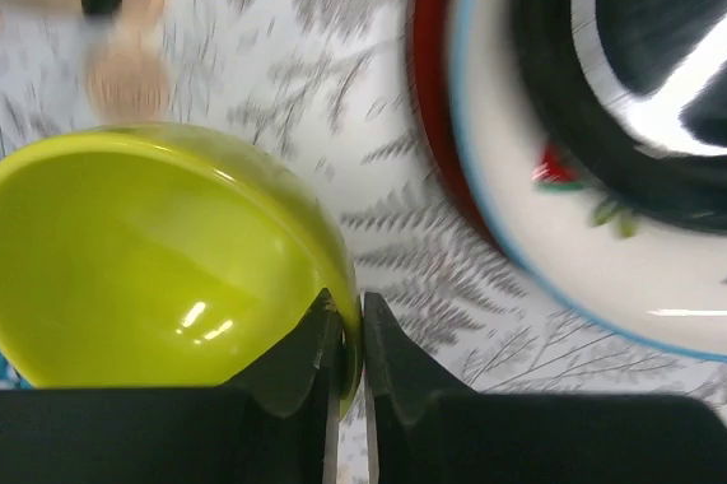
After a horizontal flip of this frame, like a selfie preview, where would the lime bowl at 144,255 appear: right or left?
right
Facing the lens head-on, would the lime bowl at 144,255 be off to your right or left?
right
